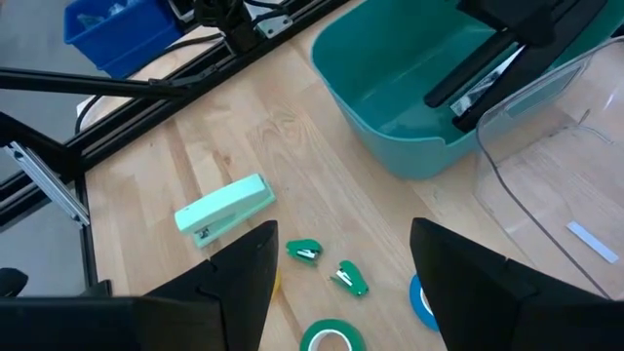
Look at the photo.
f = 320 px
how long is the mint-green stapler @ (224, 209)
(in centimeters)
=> 11.5 centimeters.
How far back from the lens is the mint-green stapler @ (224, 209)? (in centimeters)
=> 37.6 centimeters.
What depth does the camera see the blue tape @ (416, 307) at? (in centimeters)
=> 29.2 centimeters.
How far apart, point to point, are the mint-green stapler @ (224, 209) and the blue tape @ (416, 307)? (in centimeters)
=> 23.4 centimeters.
